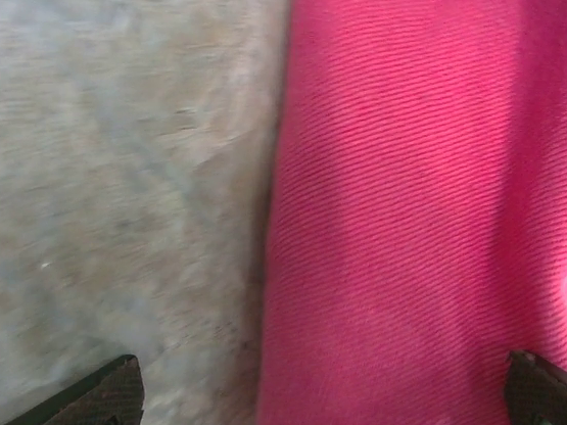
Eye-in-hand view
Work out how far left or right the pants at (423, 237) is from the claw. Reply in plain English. 1.0 inches to the right, more or less.
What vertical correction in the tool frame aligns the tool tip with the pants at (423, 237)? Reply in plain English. Move 1.1 inches up.
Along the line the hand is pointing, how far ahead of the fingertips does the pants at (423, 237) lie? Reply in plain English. Approximately 0.7 inches.
